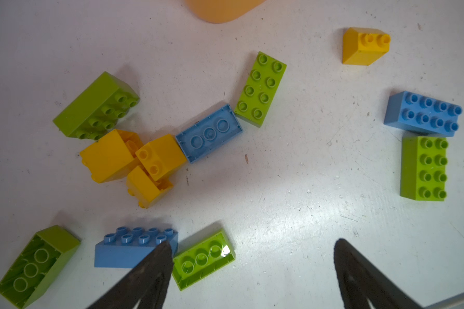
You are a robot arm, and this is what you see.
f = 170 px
Operator: If this photo were rotated a full 360 degrees, would the green brick at (267, 73) end up to the right or left of the green lego at (91, 116)?
Robot: right
Operator: To move the view from the green lego at (91, 116) over to the light blue plastic brick at (219, 128), should the frame pan right or left?
Robot: right
Operator: If the light blue plastic brick at (219, 128) were shoved straight away from the blue lego at (423, 115), which way would it slide in the camera's view, right or left?
Robot: left
Operator: Listing the green brick at (267, 73) and the blue lego at (423, 115) by position from left to right, someone accidentally reversed the order. Which ended up last, the blue lego at (423, 115) or the green brick at (267, 73)?
Robot: the green brick
Operator: Ranked by vertical place in the image, with rank 1 nearest the top edge, which of the light blue plastic brick at (219, 128) or the green brick at (267, 73) has the lower-numbered rank?
Robot: the green brick
